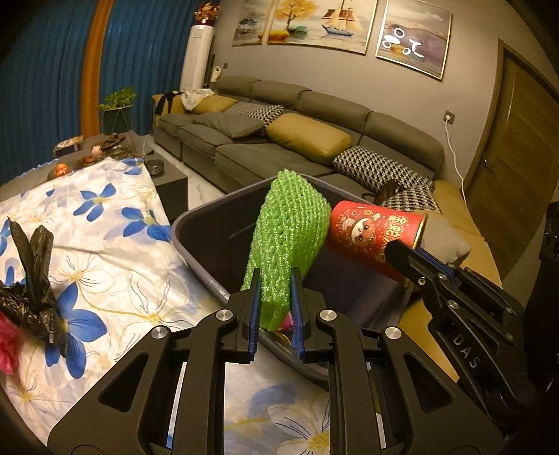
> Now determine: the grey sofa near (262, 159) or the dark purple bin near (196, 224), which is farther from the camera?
The grey sofa
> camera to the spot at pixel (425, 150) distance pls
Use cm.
~118.4 cm
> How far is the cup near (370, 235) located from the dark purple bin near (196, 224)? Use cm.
~18.2 cm
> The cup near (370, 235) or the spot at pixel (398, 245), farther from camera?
The cup near (370, 235)
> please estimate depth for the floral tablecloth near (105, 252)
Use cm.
~19.2 cm
